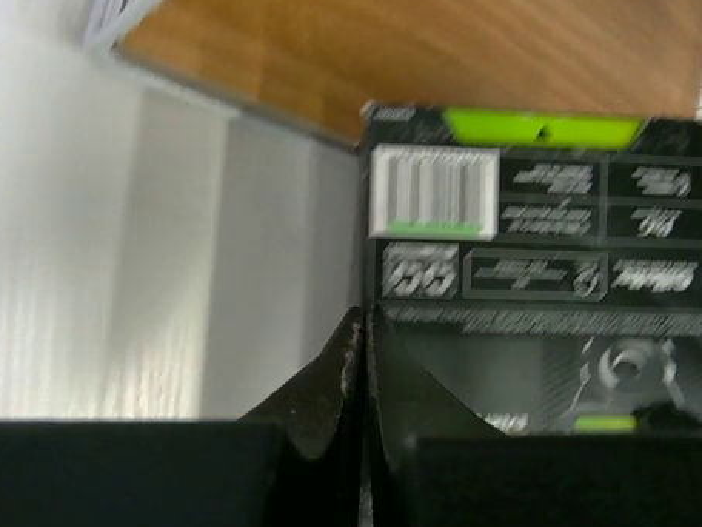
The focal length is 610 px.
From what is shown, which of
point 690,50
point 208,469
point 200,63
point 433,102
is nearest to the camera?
point 208,469

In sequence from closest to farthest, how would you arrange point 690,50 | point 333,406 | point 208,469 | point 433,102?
point 208,469 → point 333,406 → point 433,102 → point 690,50

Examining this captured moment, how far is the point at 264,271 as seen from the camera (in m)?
0.206

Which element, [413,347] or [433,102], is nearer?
[413,347]

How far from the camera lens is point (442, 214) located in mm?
153

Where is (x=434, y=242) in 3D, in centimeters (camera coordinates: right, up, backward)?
(2.1, 0.5, -15.2)

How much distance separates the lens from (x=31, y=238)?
0.167 m

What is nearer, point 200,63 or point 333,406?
point 333,406

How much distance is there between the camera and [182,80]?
0.176m

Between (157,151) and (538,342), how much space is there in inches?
4.84

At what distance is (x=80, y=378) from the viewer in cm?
17.8

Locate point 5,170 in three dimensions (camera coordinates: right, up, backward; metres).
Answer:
(-0.092, 0.025, -0.162)

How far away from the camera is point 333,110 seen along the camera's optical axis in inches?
7.88

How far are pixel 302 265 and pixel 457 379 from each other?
0.080 meters

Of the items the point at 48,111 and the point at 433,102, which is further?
the point at 433,102

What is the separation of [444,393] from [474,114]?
0.088 metres

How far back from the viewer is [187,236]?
0.191 m

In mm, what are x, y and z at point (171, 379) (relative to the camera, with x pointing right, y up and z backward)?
(-56, -37, -193)

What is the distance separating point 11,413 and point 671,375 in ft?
0.591

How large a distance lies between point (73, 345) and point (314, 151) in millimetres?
99

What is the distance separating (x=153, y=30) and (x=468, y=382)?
0.128 meters

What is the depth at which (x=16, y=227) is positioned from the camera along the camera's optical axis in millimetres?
165

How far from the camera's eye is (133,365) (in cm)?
18.6
